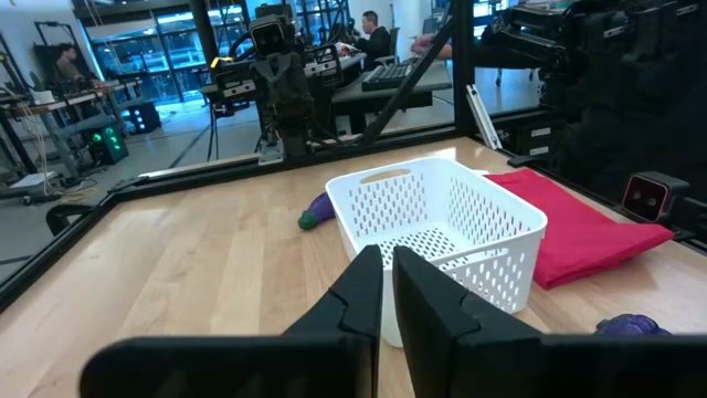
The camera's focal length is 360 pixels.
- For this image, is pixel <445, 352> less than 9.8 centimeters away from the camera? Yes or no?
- yes
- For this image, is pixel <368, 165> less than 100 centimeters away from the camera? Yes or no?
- yes
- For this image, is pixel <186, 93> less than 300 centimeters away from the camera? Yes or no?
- no
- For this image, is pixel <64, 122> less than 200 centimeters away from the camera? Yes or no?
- no
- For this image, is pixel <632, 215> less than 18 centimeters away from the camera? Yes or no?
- no
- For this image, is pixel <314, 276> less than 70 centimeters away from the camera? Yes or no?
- yes
